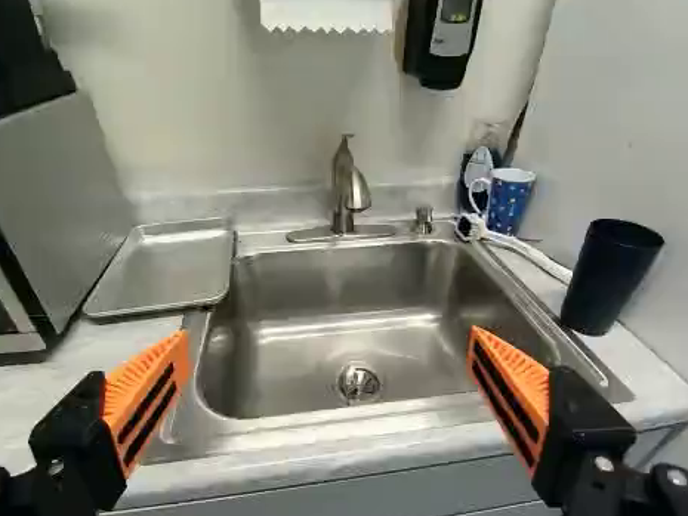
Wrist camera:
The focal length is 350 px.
true distance the metal tray at (163, 269) to the mug at (508, 203) ... 73.9 centimetres
nearer the camera, the mug at (508, 203) or the point at (64, 141) ... the point at (64, 141)
which nearer the point at (423, 191) vs the metal tray at (163, 269) ... the metal tray at (163, 269)
line length the point at (61, 290) to the point at (654, 426) ... 85.6 centimetres
the point at (654, 426) depth estimate ... 47.8 centimetres
closer to camera (the point at (323, 305) vs the point at (61, 290)) ... the point at (61, 290)
the point at (299, 147) observed depth ... 81.4 centimetres
range to the point at (176, 258) ... 73.3 centimetres
